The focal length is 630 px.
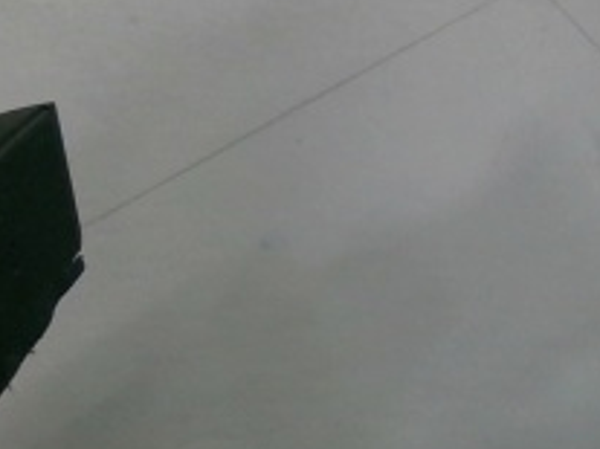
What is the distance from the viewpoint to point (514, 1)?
156mm

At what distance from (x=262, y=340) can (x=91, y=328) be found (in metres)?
0.034

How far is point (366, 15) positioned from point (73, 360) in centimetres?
10.3

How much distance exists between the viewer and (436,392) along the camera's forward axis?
0.124 metres

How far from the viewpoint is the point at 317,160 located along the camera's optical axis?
0.142 metres

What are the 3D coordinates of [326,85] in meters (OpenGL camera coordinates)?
(0.006, 0.033, -0.149)

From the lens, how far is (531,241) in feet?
0.439

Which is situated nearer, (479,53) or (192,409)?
(192,409)

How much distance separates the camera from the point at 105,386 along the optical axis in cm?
12.6

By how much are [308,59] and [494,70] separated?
46 mm

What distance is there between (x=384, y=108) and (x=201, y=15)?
5.2 cm

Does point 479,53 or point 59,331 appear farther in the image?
point 479,53

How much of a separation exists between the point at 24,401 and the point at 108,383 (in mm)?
16

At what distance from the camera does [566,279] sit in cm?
13.1

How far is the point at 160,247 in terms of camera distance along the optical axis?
13.6 cm

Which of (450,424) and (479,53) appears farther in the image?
(479,53)

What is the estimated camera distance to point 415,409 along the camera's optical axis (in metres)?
0.123

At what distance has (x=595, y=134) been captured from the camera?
142mm

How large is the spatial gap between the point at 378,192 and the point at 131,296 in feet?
0.184

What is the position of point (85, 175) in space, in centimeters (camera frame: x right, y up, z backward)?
(-4.7, 1.1, -14.2)

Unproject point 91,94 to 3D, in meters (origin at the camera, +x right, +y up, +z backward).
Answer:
(-0.048, 0.031, -0.149)
